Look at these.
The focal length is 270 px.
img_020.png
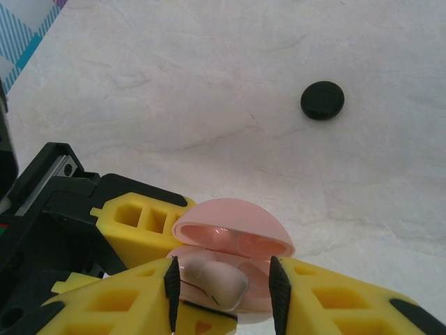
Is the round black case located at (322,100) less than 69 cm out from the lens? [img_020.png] yes
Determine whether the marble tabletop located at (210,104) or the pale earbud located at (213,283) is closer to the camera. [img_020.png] Going with the pale earbud.
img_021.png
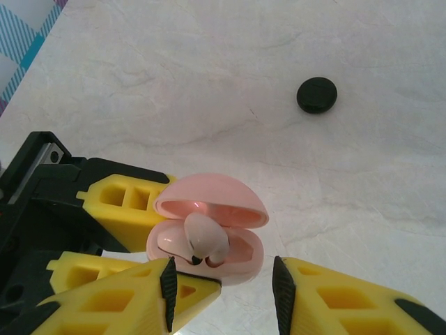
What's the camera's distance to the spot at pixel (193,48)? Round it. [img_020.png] Somewhere near 43 cm.
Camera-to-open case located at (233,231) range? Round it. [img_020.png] Depth: 10 cm.
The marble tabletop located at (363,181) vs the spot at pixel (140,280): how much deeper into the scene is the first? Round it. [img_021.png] That's about 24 cm.
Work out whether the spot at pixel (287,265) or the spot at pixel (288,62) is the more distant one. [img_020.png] It would be the spot at pixel (288,62).
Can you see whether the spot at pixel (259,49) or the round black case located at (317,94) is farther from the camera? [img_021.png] That's the spot at pixel (259,49).
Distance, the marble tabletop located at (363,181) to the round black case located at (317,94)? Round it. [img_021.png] About 12 cm, straight-line.
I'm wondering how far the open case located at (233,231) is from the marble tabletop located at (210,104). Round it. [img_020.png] I get 31 cm.
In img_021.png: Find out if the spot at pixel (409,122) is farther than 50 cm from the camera no
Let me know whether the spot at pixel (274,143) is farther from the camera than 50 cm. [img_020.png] no
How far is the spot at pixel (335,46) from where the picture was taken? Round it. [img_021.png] Estimated at 38 cm.
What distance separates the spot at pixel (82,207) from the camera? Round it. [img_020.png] Close to 12 cm.
